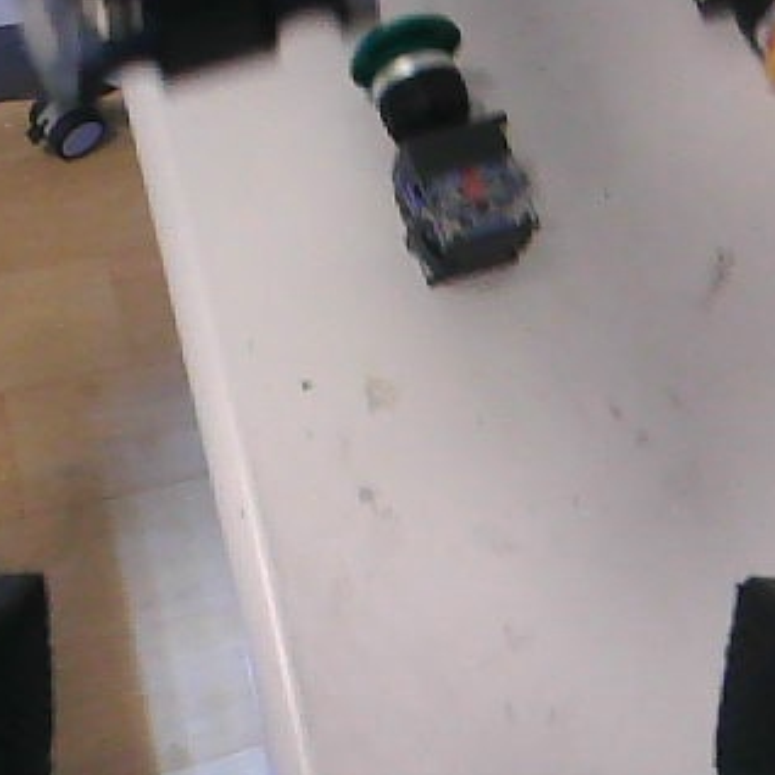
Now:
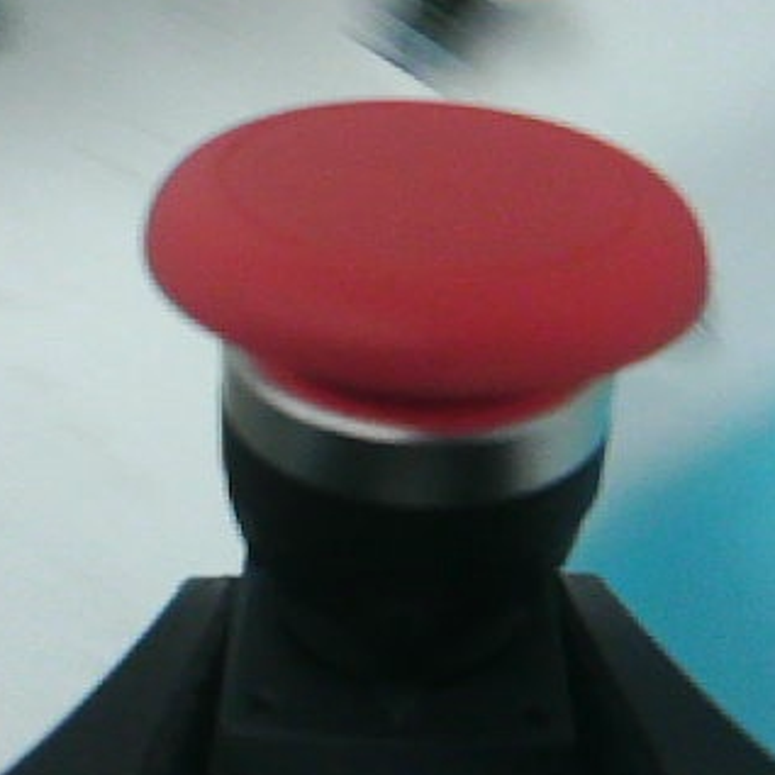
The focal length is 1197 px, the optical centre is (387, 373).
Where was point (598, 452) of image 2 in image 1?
moved
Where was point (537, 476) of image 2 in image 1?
moved
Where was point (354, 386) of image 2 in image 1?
moved
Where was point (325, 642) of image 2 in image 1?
moved
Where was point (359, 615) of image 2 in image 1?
moved
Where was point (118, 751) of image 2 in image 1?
on the gripper
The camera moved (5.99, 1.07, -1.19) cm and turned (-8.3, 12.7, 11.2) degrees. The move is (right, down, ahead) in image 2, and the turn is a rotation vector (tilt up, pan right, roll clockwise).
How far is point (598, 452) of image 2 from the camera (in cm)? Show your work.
Same point in image 1: it moved, so can't triangulate
Depth by eye ~ 9.7 cm
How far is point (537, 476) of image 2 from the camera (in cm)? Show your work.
Same point in image 1: it moved, so can't triangulate
Depth by eye ~ 9.0 cm
